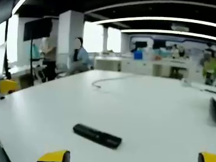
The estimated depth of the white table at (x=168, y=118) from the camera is 41 centimetres.
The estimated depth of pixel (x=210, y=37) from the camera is 408 centimetres.
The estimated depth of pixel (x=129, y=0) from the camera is 331 centimetres.
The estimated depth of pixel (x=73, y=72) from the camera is 273 centimetres.
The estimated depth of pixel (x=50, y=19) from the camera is 179 centimetres.
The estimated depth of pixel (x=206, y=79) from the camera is 202 centimetres.
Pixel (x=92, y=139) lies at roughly 31 centimetres from the camera.
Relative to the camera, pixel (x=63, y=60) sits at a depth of 372 centimetres.
